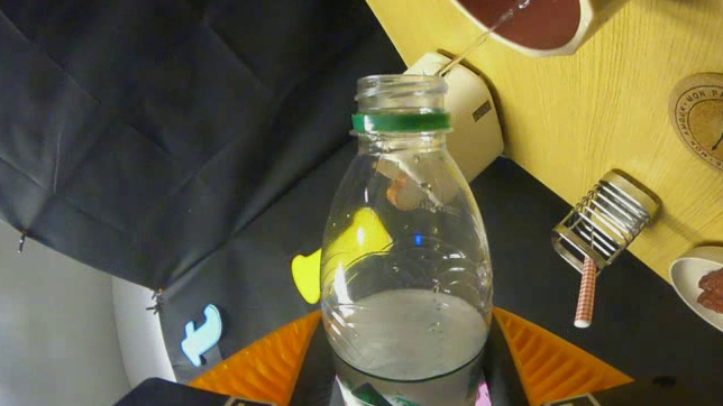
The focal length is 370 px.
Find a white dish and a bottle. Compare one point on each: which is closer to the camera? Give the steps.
White dish: at (707, 259), depth ≈ 25.8 cm
Bottle: at (403, 242), depth ≈ 10.7 cm
Comparison: 10.7 < 25.8
Answer: bottle
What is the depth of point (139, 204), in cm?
101.3
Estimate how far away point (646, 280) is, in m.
0.477
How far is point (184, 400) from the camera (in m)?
0.060
